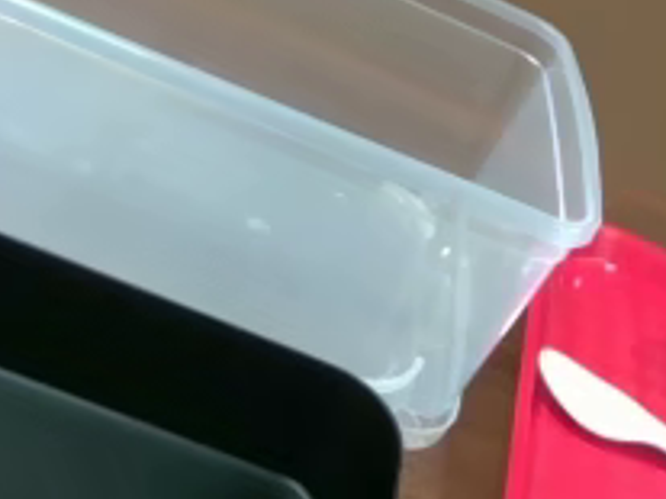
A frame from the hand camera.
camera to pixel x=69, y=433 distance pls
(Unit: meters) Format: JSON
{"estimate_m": 0.315}

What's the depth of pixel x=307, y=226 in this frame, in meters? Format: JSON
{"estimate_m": 0.322}

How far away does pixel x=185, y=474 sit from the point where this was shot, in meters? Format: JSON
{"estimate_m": 0.319}

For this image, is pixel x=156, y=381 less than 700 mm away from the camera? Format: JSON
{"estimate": true}

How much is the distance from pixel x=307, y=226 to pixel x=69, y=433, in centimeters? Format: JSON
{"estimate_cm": 9.1}

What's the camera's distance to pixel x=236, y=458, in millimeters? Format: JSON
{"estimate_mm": 330}

